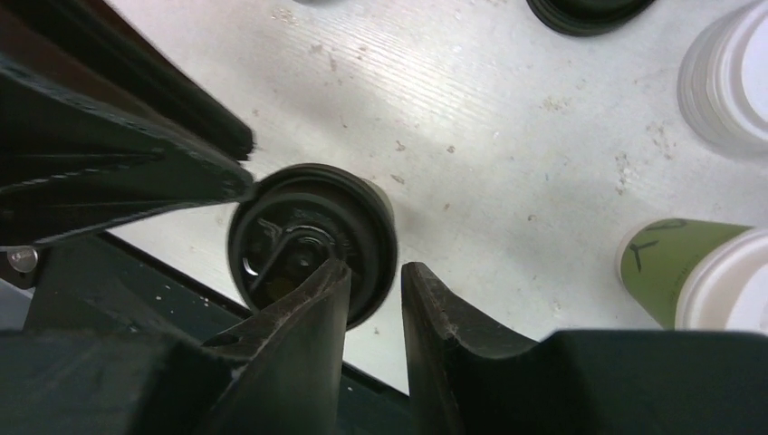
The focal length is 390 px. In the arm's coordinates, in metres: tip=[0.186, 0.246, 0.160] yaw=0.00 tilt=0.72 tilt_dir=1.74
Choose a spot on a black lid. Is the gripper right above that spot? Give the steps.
Black lid: at (315, 217)
Going straight down, the gripper lands at: (387, 240)
Offset right in the image ≈ -0.032 m
Offset up in the image ≈ 0.012 m
Image right, in the arm's axes = (cos(yaw), sin(yaw)) = (cos(0.00), sin(0.00)) = (1.000, 0.000)
Image up, in the arm's axes = (-sin(yaw), cos(yaw)) = (0.000, 1.000)
Move = offset right × image right + offset up × image up = -0.032 × (1.000, 0.000) + 0.012 × (0.000, 1.000) = (-0.032, 0.012) m
Target = tip + move = (0.186, 0.246) + (-0.032, 0.012) = (0.154, 0.258) m
Length of the move = √((-0.032)² + 0.012²) = 0.034 m
Lined up (within 0.02 m)? 0.034 ≥ 0.02, so no
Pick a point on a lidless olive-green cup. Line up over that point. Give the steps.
Lidless olive-green cup: at (662, 249)
Going straight down, the gripper lands at: (387, 240)
Offset right in the image ≈ 0.155 m
Offset up in the image ≈ -0.013 m
Image right, in the arm's axes = (cos(yaw), sin(yaw)) = (cos(0.00), sin(0.00)) = (1.000, 0.000)
Image up, in the arm's axes = (-sin(yaw), cos(yaw)) = (0.000, 1.000)
Move = offset right × image right + offset up × image up = 0.155 × (1.000, 0.000) + (-0.013) × (0.000, 1.000) = (0.155, -0.013) m
Target = tip + move = (0.186, 0.246) + (0.155, -0.013) = (0.341, 0.233) m
Length of the move = √(0.155² + (-0.013)²) = 0.156 m
Lined up before the move (within 0.02 m)? 0.156 ≥ 0.02, so no
